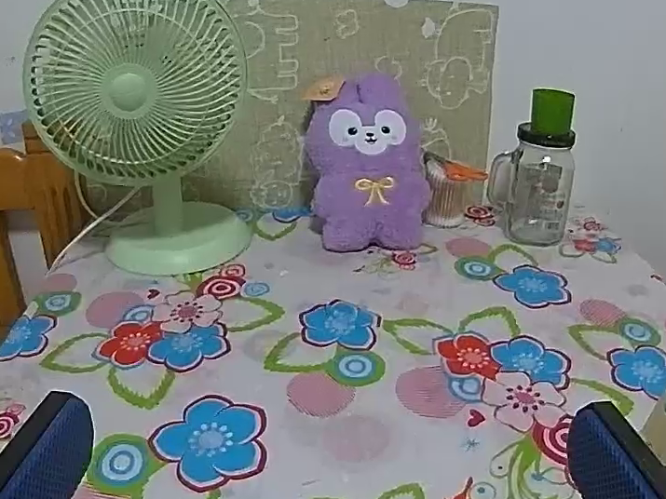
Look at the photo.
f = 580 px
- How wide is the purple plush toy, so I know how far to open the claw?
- 12.4 cm
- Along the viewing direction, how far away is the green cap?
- 61.6 cm
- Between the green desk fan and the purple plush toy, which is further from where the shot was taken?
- The purple plush toy
